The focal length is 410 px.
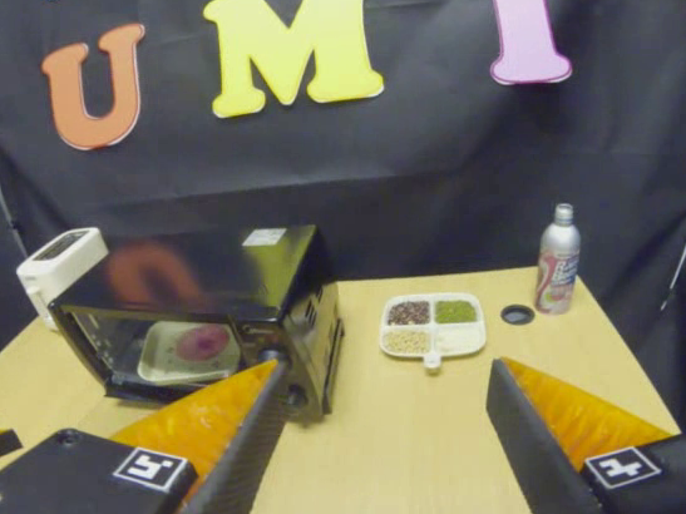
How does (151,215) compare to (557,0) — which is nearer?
(557,0)

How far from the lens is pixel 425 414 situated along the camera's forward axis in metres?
0.444

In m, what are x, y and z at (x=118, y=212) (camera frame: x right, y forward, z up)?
(-0.560, 0.879, 0.108)

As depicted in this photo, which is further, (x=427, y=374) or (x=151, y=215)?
(x=151, y=215)

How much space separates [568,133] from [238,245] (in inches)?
25.62

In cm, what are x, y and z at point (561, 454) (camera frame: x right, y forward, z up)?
(5.2, 7.8, -5.9)

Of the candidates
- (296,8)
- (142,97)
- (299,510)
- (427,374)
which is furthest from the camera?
(142,97)

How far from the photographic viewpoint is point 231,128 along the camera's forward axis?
75.6cm

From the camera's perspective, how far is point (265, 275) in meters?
0.443

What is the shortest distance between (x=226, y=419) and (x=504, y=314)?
553 millimetres

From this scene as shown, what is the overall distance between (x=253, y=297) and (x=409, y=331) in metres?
0.268

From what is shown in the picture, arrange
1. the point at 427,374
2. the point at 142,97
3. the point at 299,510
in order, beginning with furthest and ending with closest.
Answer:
the point at 142,97 → the point at 427,374 → the point at 299,510

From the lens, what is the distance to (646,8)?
0.493 metres

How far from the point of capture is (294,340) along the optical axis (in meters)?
0.388

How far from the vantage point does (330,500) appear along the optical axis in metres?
0.348

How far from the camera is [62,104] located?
75.2 centimetres

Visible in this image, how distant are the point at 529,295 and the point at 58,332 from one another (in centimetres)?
94.5

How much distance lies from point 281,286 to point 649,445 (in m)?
0.375

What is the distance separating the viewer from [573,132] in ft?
2.178

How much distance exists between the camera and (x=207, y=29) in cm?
66.2

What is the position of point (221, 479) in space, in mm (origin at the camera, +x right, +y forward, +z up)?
(-31, 81, -62)

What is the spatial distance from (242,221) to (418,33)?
56.5 cm
